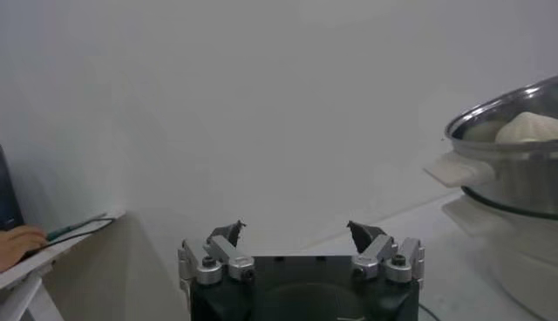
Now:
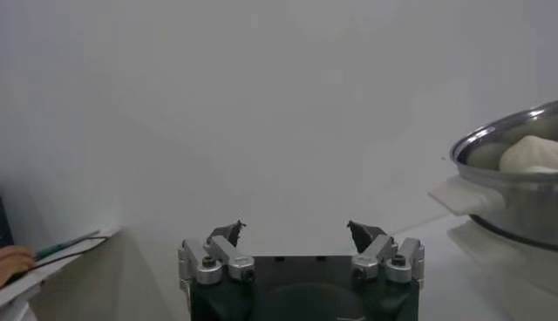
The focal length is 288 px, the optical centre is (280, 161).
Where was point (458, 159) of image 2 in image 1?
[453, 135]
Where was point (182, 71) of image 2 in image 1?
[183, 55]
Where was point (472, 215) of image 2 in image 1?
[463, 187]
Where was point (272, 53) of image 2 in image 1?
[272, 36]
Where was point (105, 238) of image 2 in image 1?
[111, 220]
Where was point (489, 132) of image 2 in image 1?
[485, 110]
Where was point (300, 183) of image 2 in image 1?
[300, 165]
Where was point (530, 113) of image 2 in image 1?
[525, 91]
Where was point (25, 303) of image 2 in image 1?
[38, 279]
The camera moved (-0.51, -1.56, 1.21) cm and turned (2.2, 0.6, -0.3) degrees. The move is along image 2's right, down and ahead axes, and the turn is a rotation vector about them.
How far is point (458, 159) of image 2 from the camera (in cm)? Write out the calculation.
Match in image 1: (453, 135)
Lens distortion: small
Without the rotation = (453, 135) rotated by (-2.2, -0.6, 0.3) degrees = (449, 147)
Parallax in y = 147 - 159 = -12 px
Pixels from centre = 147 - 161 = -14 px
Depth = (focal length × move down - pixels from centre × move ahead) / parallax = (288 × (-1.56) - (-14) × 1.21) / (-12) = (-449.28 - (-16.94)) / (-12) = -432.34 / (-12) = 36.0 cm
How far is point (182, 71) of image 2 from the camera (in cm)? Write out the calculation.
Match in image 1: (183, 55)
Lens distortion: small
Without the rotation = (183, 55) rotated by (-2.2, -0.6, 0.3) degrees = (181, 67)
Parallax in y = 67 - 71 = -4 px, too small to triangulate
Depth ≈ 63.0 cm
